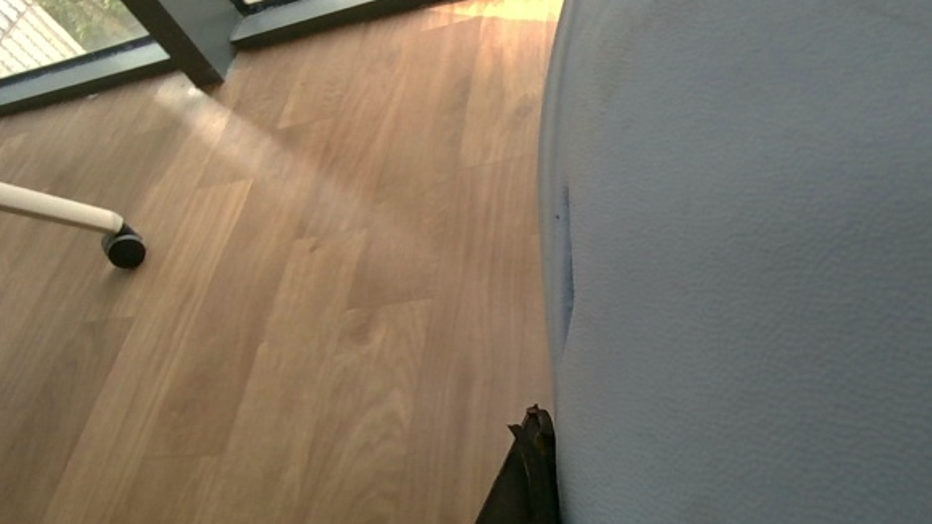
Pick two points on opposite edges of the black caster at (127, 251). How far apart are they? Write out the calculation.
True size: about 5.6 cm
Opposite edges: (116, 232), (136, 267)
Size in the image = sqrt((136 - 116)^2 + (267 - 232)^2) = 40 px
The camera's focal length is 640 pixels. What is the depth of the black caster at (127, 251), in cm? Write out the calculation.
Distance from the camera = focal length * true size / size in the image = 640 * 5.6 / 40 = 89.6 cm
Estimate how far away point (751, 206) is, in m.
0.070
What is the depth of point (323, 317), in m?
0.744
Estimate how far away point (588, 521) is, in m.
0.071
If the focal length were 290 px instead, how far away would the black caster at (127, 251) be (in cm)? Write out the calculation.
Distance from the camera = focal length * true size / size in the image = 290 * 5.6 / 40 = 40.6 cm
